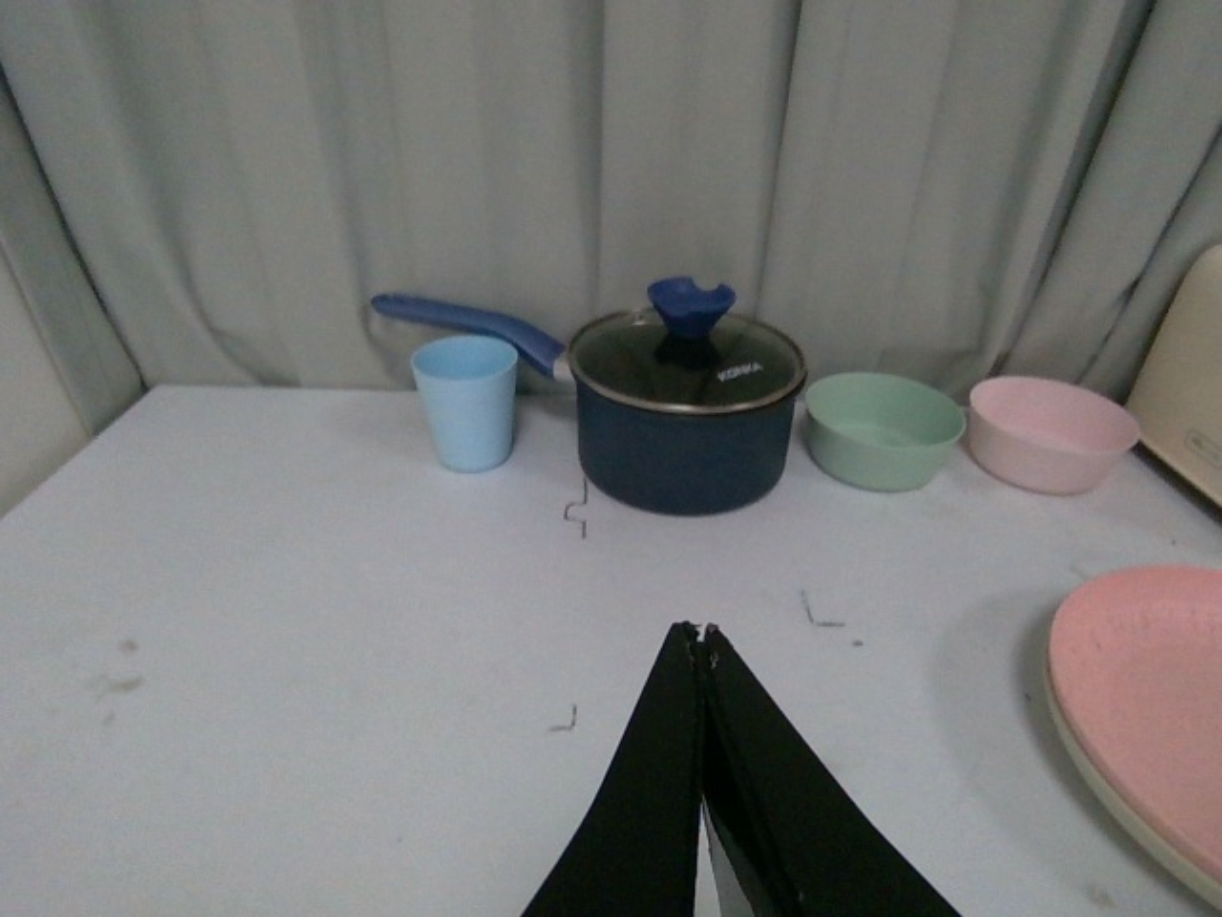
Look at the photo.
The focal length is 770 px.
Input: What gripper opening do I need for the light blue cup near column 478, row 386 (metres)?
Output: Looks like 0.063 m.
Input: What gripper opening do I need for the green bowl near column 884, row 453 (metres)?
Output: Looks like 0.114 m.
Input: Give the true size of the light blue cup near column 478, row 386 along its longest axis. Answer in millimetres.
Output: My estimate is 103 mm.
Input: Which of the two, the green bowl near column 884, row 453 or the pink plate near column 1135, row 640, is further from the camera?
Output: The green bowl is farther.
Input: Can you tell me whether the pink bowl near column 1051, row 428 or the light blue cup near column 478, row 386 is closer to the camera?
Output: The closer one is the light blue cup.
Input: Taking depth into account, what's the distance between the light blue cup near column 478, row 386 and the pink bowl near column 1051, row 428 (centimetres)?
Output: Somewhere around 46.4 cm.
